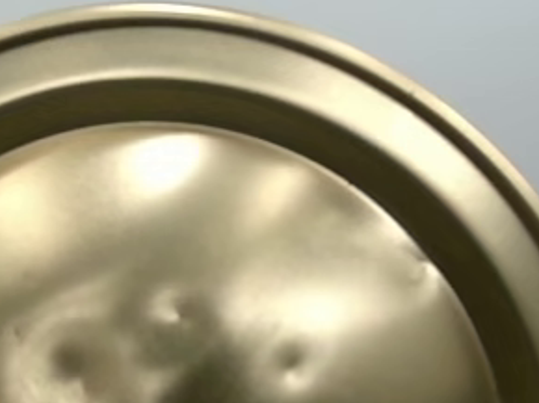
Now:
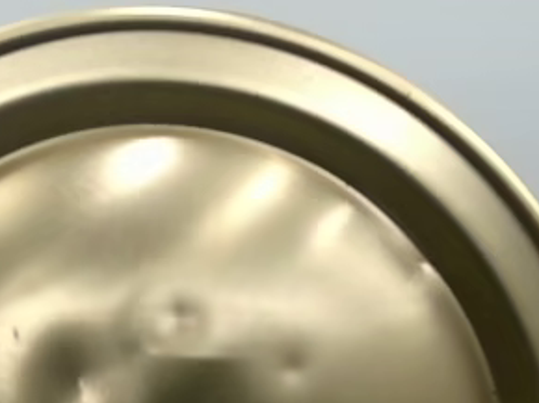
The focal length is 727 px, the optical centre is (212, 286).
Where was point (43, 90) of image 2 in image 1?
moved
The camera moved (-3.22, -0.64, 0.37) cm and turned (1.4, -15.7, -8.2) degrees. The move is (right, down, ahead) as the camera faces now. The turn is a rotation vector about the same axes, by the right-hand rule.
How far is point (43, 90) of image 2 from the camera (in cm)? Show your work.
Same point in image 1: it moved, so can't triangulate
Depth ≈ 14.8 cm
